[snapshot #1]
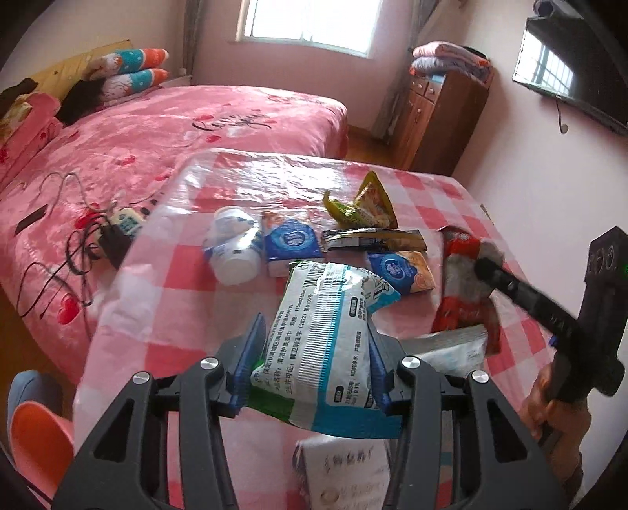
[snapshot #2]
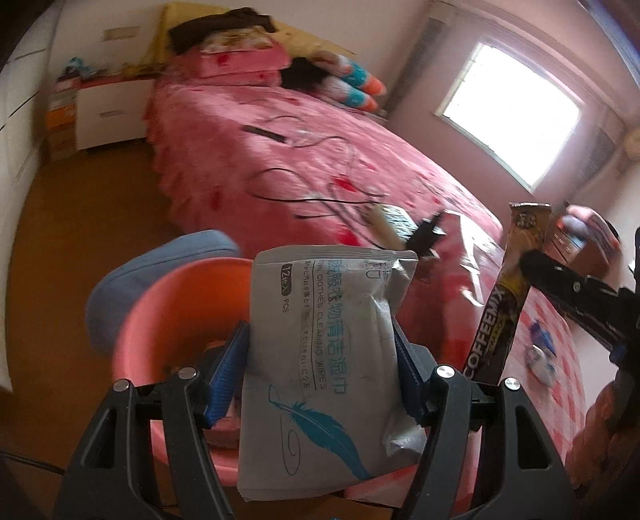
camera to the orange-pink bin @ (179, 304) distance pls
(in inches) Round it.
9 inches
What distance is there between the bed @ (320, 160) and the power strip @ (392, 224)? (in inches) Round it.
12 inches
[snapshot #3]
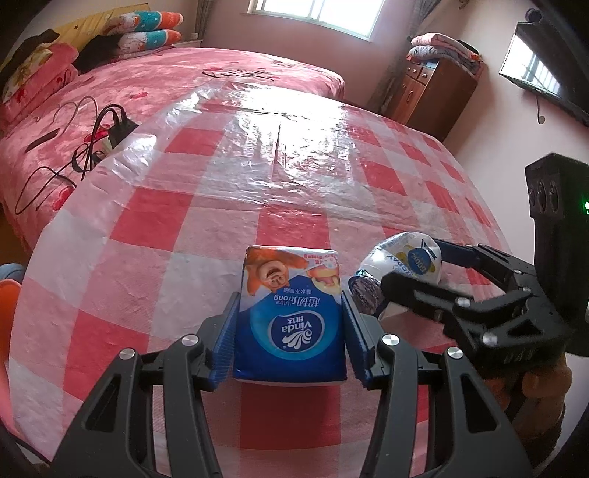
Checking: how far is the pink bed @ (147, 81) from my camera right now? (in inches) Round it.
23 inches
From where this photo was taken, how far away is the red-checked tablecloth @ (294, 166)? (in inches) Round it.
9 inches
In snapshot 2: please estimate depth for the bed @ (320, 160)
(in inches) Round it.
26 inches
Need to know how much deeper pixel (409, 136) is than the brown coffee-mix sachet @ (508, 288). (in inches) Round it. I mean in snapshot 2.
95 inches
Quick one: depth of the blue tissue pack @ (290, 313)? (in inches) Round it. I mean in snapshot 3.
4 inches
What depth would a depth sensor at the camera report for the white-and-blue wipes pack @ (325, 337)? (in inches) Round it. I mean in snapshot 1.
4 inches
